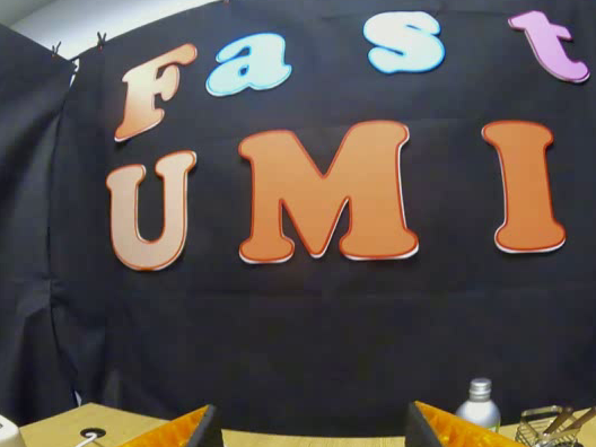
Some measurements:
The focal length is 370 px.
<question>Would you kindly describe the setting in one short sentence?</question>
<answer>It is an indoor space with a light wooden surface in front of a dark hanging cloth.</answer>
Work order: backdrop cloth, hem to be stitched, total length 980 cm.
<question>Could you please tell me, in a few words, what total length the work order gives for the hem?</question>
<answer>980 cm</answer>
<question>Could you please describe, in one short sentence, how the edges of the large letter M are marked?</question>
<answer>The orange letter M has a darker reddish outline along its edges.</answer>
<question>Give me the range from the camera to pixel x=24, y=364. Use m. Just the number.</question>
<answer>0.801</answer>
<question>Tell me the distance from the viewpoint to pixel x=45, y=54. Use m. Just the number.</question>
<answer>1.047</answer>
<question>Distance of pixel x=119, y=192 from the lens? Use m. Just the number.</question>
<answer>0.957</answer>
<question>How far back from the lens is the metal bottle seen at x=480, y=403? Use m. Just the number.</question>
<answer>0.344</answer>
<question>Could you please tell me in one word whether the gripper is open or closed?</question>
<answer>Open</answer>
